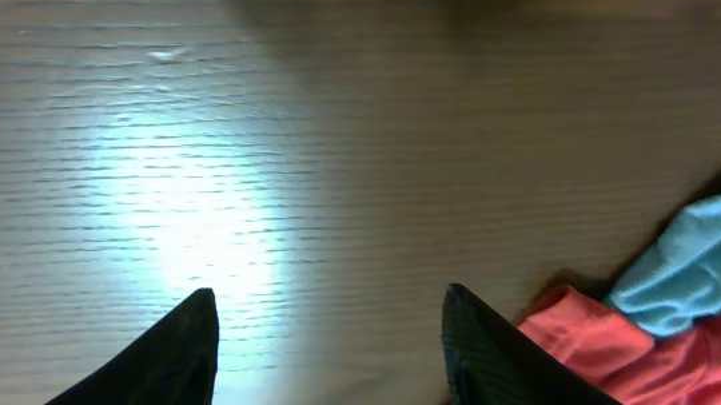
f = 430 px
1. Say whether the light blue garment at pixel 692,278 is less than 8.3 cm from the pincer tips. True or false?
false
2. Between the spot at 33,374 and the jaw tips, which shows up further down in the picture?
The spot at 33,374 is further down in the picture.
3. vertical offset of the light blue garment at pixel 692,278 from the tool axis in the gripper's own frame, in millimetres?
You'd move 59 mm down.
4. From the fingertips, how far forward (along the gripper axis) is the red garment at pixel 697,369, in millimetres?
About 75 mm.
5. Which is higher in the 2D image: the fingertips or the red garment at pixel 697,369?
In the 2D image, the fingertips appear higher than the red garment at pixel 697,369.
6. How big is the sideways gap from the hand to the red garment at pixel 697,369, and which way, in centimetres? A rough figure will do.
Estimate: 18 cm to the right.
